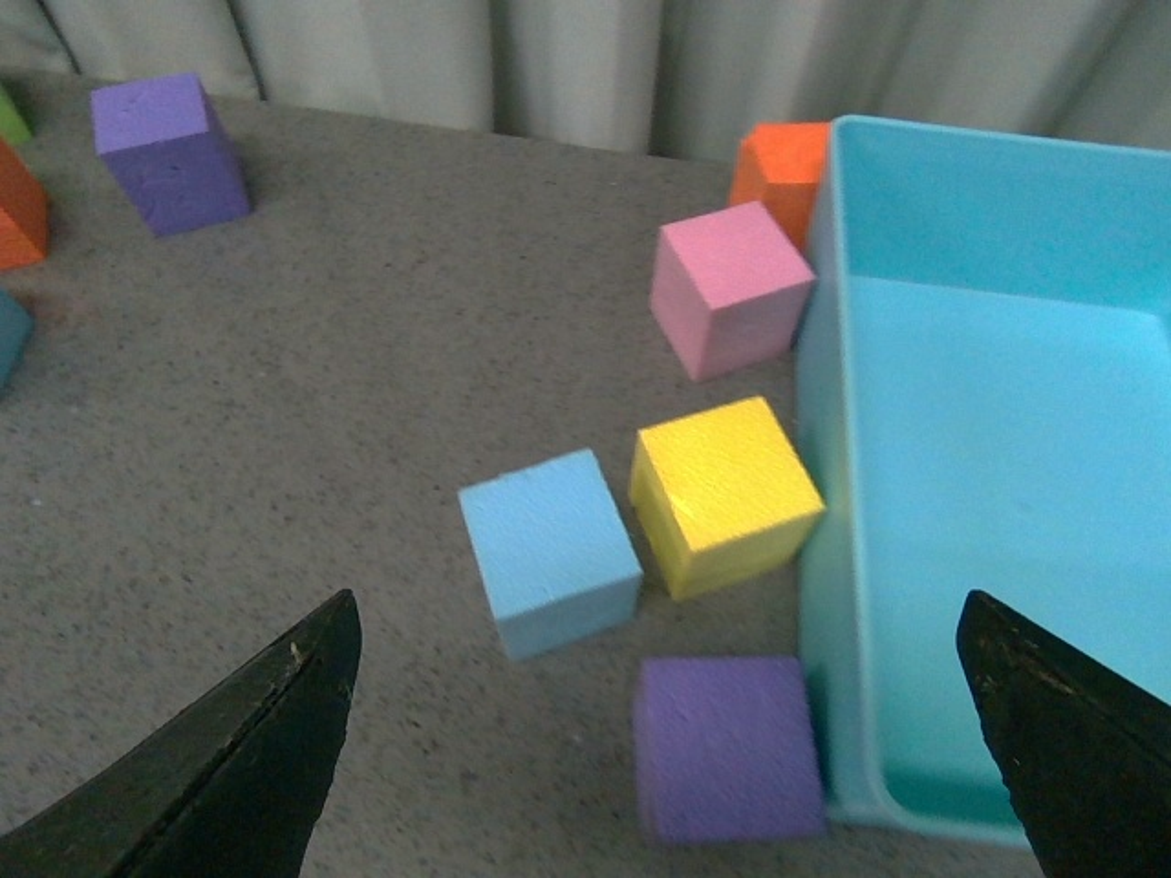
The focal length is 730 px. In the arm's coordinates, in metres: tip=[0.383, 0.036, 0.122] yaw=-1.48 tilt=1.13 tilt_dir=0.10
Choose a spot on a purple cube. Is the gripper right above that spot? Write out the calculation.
Purple cube: at (727, 747)
Where the gripper would land: (608, 830)
Offset right in the image ≈ 0.039 m
Offset up in the image ≈ 0.019 m
Image right, in the arm's axes = (cos(yaw), sin(yaw)) = (cos(-1.48), sin(-1.48)) = (0.091, -0.996)
Image up, in the arm's axes = (-sin(yaw), cos(yaw)) = (0.996, 0.091)
Move = offset right * image right + offset up * image up = 0.039 * (0.091, -0.996) + 0.019 * (0.996, 0.091) = (0.022, -0.037) m
New position = tip + move = (0.383, 0.036) + (0.022, -0.037) = (0.405, -0.001) m
Length of the move = sqrt(0.022^2 + (-0.037)^2) = 0.043 m
Lined up (within 0.02 m)? 0.043 >= 0.02, so no
